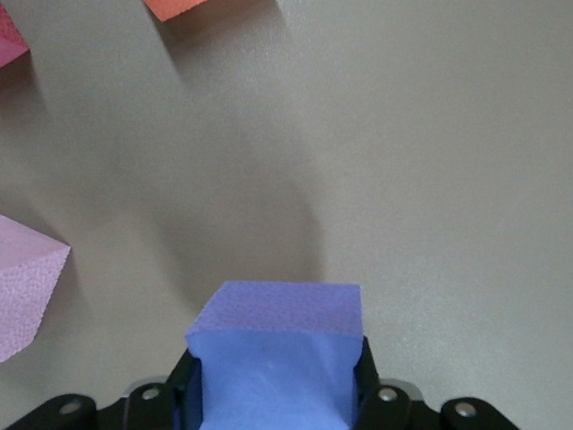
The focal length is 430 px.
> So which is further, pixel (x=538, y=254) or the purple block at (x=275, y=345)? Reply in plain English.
In terms of distance to the camera, between pixel (x=538, y=254) and the purple block at (x=275, y=345) the larger belongs to pixel (x=538, y=254).
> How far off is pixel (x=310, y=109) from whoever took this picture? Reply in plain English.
Looking through the camera, pixel (x=310, y=109) is about 22.2 cm away.
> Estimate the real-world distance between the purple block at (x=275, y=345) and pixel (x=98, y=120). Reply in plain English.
Pixel (x=98, y=120) lies at a distance from the purple block at (x=275, y=345) of about 16.0 cm.
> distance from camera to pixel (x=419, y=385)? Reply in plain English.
The distance between the lens and pixel (x=419, y=385) is 23.8 cm.
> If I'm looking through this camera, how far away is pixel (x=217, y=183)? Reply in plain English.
From where the picture was taken, pixel (x=217, y=183) is about 22.7 cm away.
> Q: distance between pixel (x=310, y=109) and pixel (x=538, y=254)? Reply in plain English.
Taking depth into account, pixel (x=310, y=109) and pixel (x=538, y=254) are 14.9 cm apart.
